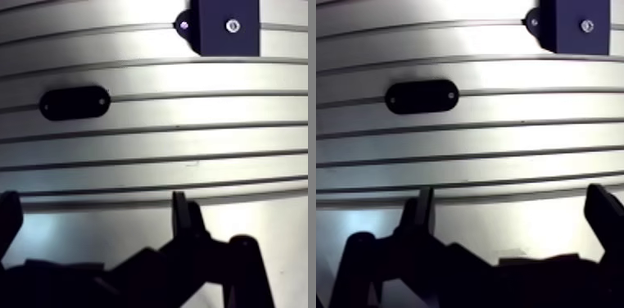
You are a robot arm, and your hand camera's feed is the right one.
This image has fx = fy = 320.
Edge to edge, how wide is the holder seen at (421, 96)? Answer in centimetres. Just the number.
4.6
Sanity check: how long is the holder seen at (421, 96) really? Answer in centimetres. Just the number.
10.5
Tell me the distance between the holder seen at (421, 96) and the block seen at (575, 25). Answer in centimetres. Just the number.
22.4
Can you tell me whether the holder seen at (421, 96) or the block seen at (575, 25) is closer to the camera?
block
